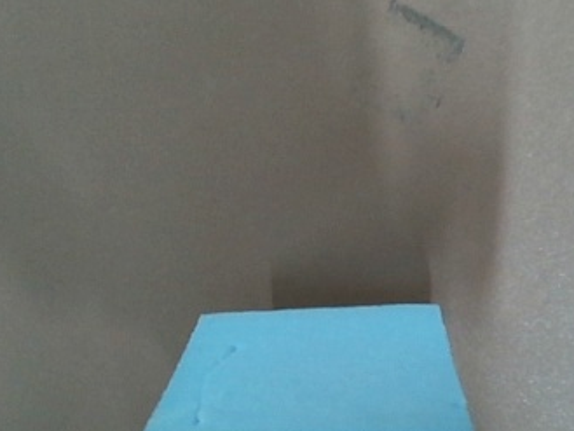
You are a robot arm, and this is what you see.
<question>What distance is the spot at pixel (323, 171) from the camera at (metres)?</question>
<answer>0.171 m</answer>
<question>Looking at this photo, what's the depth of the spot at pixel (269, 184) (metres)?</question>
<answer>0.175 m</answer>
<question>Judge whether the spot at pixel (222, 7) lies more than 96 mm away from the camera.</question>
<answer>Yes</answer>
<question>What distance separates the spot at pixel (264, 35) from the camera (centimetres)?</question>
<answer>16.6 cm</answer>
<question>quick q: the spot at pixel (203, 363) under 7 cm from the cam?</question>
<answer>No</answer>
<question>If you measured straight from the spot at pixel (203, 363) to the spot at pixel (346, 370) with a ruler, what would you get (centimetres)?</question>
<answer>3.0 cm</answer>
